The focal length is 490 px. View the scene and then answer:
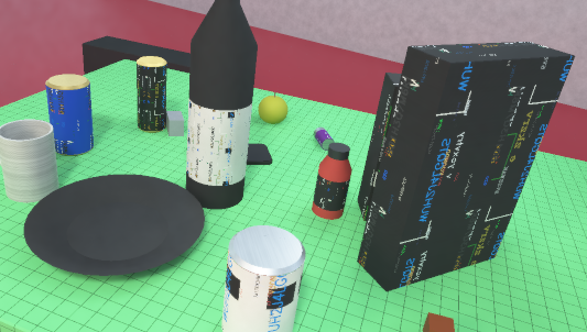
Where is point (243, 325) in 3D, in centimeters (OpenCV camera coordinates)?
(-4.8, 15.3, 46.8)

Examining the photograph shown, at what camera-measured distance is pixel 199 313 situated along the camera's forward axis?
524 mm

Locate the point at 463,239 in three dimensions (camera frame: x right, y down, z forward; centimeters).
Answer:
(20.9, 9.1, 62.6)

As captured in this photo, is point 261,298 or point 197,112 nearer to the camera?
point 261,298

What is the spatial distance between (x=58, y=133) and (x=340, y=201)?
0.456 m

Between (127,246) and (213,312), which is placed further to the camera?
(127,246)

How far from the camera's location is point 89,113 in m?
0.770

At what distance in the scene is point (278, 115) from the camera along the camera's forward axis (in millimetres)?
970

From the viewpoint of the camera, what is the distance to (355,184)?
822 millimetres

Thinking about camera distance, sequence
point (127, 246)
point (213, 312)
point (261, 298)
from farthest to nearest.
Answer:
point (127, 246) > point (213, 312) > point (261, 298)

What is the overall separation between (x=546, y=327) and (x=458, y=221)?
0.150m

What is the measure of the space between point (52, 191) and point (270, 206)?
0.314 meters

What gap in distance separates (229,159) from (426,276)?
0.295m

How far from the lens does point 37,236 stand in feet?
1.863

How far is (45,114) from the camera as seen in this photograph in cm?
90.1

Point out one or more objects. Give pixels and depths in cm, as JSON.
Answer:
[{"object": "mug", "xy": [26, 158], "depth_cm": 62.3}, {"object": "box", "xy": [457, 155], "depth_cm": 53.9}, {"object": "can", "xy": [151, 93], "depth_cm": 85.1}]

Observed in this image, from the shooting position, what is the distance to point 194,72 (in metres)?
0.619

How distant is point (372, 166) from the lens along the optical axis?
27.64 inches
